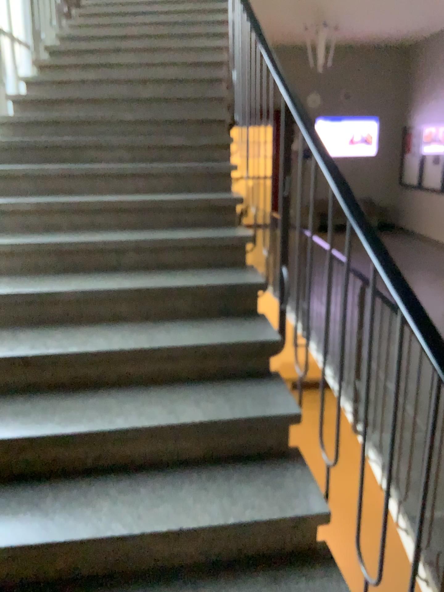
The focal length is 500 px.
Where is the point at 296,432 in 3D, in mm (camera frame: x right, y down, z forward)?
(265, 504, 1776)

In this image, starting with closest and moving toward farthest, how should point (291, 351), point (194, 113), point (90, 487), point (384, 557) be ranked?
point (384, 557) → point (90, 487) → point (291, 351) → point (194, 113)

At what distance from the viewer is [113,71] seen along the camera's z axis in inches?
160

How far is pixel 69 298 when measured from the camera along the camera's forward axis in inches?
86.1

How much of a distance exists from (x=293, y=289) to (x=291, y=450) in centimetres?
58

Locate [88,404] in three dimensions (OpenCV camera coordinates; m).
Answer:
(-0.48, 0.41, 1.80)

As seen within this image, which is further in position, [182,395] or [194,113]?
[194,113]

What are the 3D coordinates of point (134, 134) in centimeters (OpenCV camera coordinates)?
(-58, -104, 336)

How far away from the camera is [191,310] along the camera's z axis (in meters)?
2.22

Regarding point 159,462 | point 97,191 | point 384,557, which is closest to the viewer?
point 384,557

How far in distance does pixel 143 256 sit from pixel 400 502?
4.97ft

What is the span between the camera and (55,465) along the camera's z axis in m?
1.69

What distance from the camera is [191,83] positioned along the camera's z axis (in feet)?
12.8

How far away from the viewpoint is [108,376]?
6.35 ft

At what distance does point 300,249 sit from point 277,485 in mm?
784

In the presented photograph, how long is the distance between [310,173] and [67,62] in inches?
130

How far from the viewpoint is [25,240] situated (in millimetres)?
2482

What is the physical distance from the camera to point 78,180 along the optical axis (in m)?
2.92

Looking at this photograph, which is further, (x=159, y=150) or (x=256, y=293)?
(x=159, y=150)

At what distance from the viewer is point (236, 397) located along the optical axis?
72.8 inches

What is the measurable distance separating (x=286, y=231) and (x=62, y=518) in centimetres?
119

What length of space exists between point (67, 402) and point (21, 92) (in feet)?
9.19

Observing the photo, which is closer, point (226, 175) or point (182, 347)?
point (182, 347)
